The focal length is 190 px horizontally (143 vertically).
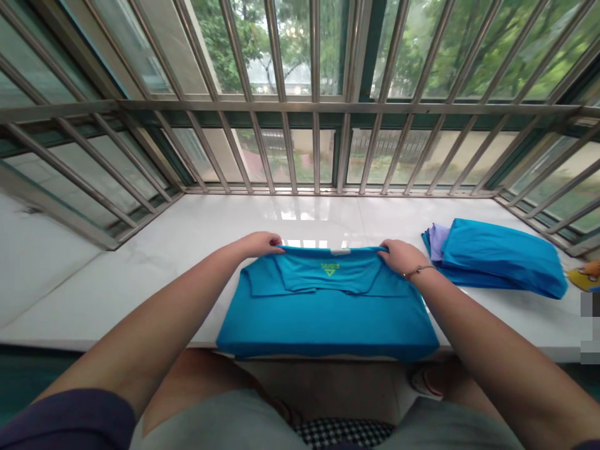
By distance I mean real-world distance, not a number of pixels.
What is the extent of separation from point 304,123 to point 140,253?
2.549 feet

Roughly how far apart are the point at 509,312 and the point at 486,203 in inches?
25.15

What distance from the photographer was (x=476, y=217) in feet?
2.558

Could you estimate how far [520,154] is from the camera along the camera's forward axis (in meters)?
0.652

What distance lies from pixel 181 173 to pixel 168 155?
0.360ft

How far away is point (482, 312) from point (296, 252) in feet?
1.338

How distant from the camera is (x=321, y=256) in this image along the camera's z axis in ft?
1.760

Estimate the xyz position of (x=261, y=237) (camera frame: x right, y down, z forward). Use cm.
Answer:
(-8.8, 3.9, 48.9)

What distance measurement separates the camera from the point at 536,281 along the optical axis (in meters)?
0.377

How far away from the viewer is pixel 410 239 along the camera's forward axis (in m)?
0.959

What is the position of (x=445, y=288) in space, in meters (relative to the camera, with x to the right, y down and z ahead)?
(0.256, 0.148, 0.317)

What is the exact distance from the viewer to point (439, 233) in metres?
0.543

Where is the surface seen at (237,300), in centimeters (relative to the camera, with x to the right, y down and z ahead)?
(-14.4, 23.9, 49.8)

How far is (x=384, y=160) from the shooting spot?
4729 millimetres

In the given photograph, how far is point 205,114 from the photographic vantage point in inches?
27.09

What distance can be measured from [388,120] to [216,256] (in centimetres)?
71.6

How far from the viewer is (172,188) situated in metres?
0.955
